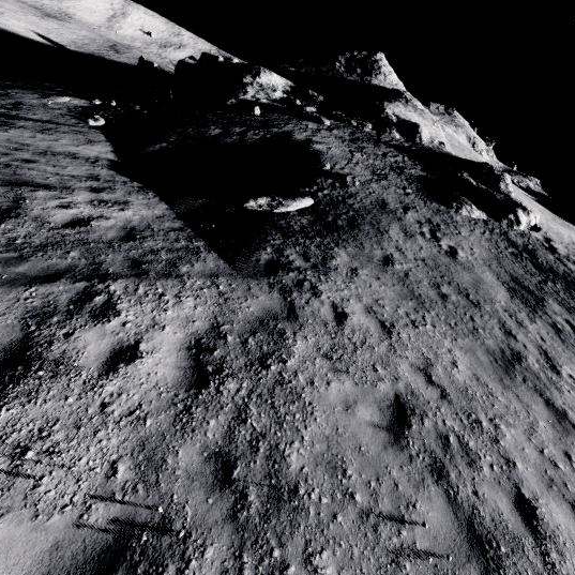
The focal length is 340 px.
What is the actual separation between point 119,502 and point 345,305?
17.4 ft

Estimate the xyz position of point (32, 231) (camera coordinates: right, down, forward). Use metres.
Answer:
(-4.69, -1.05, 6.53)

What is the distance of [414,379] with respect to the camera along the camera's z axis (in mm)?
6212

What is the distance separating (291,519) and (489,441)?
3682mm

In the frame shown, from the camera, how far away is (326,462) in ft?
14.3

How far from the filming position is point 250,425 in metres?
4.50

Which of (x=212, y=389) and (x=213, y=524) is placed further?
(x=212, y=389)

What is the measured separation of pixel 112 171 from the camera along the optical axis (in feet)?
38.4

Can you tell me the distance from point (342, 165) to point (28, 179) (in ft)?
45.1

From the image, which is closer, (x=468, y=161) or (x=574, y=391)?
(x=574, y=391)

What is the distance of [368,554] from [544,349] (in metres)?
7.97

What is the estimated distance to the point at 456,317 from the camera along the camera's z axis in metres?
8.82

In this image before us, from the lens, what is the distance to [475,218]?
17.8 m

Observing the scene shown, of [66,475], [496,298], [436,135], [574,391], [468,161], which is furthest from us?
[436,135]

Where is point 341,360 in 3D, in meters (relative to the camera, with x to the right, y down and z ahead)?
(0.95, 1.26, 5.99)

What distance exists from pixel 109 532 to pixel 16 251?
4758 millimetres

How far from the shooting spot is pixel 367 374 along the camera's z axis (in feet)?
19.4

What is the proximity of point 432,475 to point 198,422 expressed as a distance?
3.17m

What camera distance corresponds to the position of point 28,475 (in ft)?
11.3

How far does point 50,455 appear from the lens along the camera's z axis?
142 inches

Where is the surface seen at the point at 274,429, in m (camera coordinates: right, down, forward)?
(-0.15, 1.84, 4.54)

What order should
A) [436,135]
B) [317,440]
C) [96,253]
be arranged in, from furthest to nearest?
[436,135] > [96,253] > [317,440]

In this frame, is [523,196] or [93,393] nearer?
[93,393]
